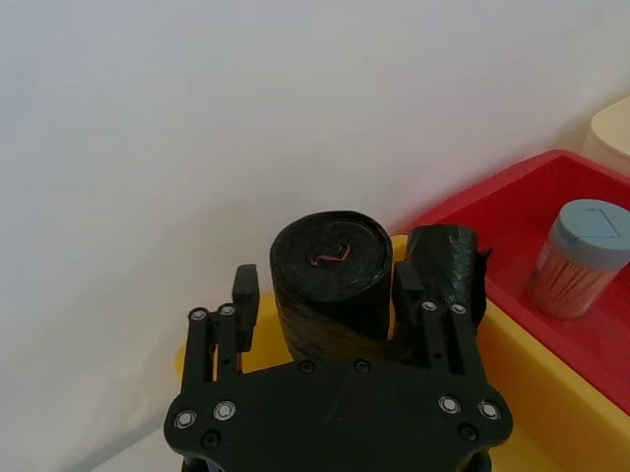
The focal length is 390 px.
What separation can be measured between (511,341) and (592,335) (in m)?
0.122

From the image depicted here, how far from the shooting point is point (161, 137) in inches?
6.63

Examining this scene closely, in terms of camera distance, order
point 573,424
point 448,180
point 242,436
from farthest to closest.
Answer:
point 448,180, point 573,424, point 242,436

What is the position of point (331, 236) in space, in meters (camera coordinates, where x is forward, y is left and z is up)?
(0.160, -0.007, 0.000)

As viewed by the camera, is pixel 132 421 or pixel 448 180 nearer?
pixel 132 421

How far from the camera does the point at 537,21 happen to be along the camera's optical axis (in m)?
0.268

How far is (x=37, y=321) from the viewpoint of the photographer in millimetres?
181

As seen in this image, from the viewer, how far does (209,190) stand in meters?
0.195

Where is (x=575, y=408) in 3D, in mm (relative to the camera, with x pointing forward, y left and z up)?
(199, -136, -89)

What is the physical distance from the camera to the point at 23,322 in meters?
0.177

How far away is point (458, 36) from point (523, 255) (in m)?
0.212

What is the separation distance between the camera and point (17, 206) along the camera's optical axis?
151 mm

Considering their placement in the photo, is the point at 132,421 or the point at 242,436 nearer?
the point at 242,436

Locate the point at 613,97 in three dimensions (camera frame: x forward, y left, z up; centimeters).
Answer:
(40.2, -31.4, 14.6)

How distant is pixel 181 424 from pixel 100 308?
12.3 cm

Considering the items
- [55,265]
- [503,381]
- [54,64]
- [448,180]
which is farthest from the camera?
[448,180]

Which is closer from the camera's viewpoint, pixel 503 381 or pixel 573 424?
pixel 573 424

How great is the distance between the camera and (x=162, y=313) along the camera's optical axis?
219 millimetres

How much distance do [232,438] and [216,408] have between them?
1.0 centimetres

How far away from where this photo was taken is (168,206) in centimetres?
18.7

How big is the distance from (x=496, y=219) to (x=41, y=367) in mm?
347

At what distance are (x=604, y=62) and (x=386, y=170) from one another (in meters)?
0.262

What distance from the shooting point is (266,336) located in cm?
22.8
